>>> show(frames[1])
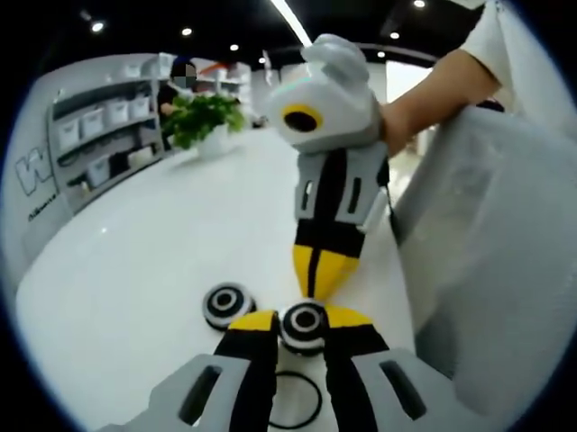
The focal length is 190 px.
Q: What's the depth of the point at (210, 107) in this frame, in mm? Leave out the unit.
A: 583
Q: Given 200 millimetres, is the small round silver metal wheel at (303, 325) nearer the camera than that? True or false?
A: true
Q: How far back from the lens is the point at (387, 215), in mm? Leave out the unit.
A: 252
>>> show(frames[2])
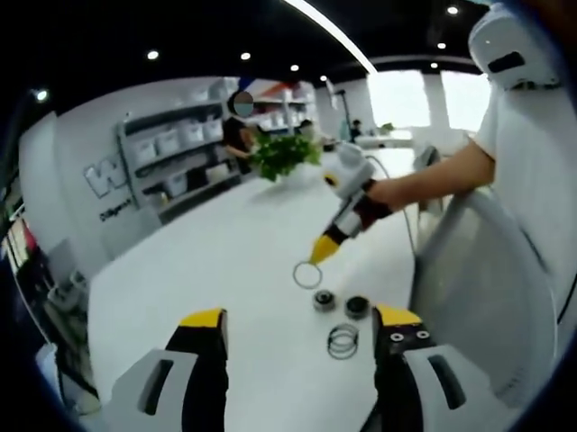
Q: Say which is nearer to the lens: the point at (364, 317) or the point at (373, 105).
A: point at (364, 317)
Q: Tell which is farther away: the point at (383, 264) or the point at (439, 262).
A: point at (383, 264)
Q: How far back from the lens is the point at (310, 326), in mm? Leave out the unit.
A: 280
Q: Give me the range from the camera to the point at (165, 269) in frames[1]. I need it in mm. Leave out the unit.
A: 189
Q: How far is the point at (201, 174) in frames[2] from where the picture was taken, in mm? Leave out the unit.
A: 2224
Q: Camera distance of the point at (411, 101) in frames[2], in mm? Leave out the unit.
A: 3500
